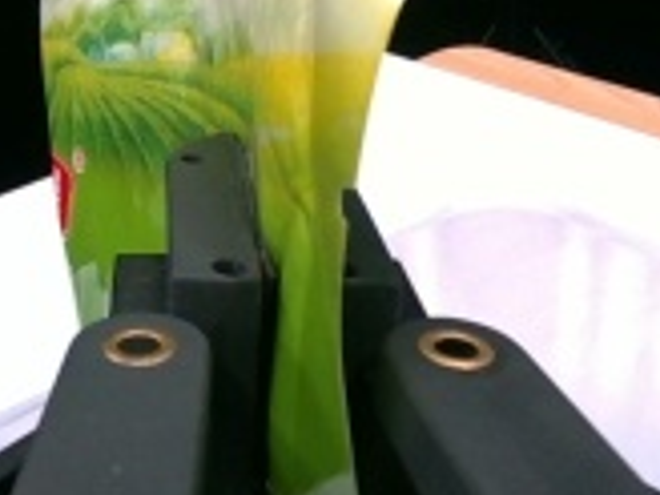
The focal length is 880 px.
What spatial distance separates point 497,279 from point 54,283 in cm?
22.0

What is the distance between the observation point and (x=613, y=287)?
0.229 meters

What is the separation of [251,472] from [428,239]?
0.163 m

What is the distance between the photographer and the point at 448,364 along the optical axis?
7.4 centimetres

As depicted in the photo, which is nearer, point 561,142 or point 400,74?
point 561,142

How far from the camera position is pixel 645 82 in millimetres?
1457

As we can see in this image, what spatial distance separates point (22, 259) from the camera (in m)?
0.407

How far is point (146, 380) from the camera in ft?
0.221

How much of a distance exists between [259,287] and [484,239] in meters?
0.172

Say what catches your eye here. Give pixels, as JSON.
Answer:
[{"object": "green film", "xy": [267, 62]}]

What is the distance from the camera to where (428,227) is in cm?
24.5

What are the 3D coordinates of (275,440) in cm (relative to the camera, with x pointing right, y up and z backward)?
(-0.6, -1.9, -8.7)

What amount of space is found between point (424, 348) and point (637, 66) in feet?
4.871

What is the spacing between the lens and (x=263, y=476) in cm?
9.0

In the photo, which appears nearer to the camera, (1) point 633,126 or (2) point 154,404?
(2) point 154,404

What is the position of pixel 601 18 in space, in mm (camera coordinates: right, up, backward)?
(422, 367, -1458)

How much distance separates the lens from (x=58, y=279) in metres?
0.390

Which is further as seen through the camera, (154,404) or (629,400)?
(629,400)
